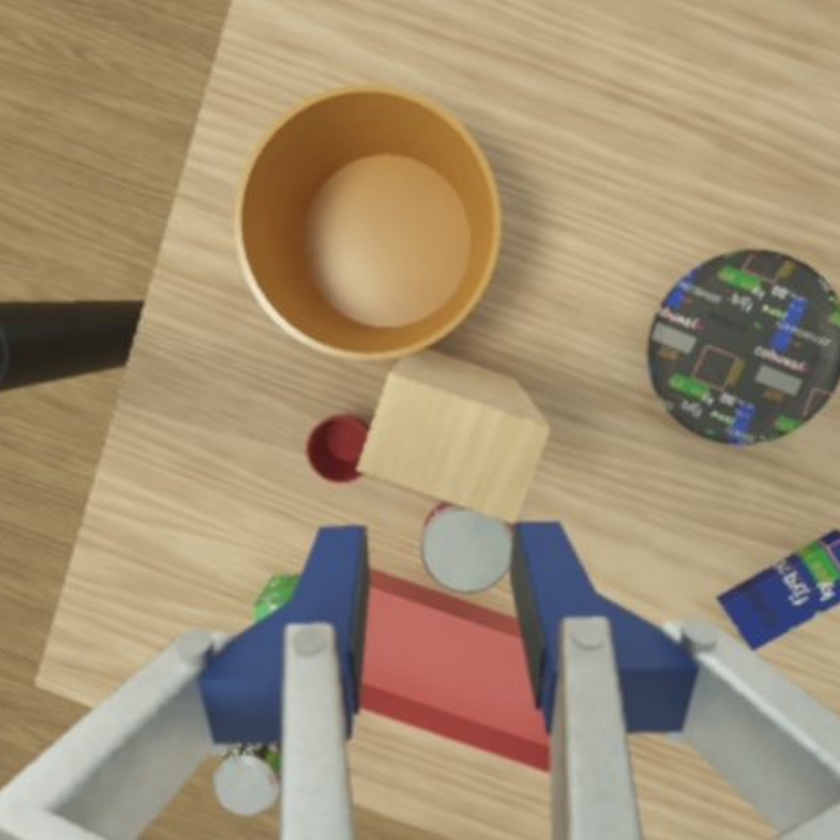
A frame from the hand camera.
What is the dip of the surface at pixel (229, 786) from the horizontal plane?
0°
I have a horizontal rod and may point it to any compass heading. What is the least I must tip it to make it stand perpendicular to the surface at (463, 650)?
90°
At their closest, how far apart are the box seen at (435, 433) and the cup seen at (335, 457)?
2.3 cm
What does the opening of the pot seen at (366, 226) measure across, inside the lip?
17.6 cm
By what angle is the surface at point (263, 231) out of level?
84°
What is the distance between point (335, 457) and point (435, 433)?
24.3 cm
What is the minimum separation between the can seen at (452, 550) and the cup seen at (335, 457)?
7.5 cm
